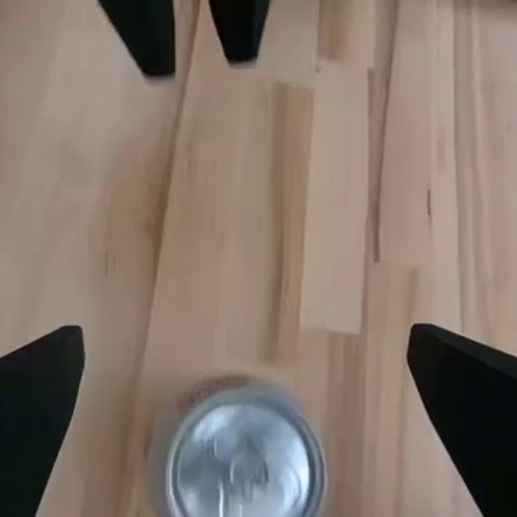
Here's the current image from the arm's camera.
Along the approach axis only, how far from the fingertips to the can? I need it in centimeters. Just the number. 11.5
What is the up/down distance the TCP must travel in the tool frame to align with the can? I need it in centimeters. 14.3 down
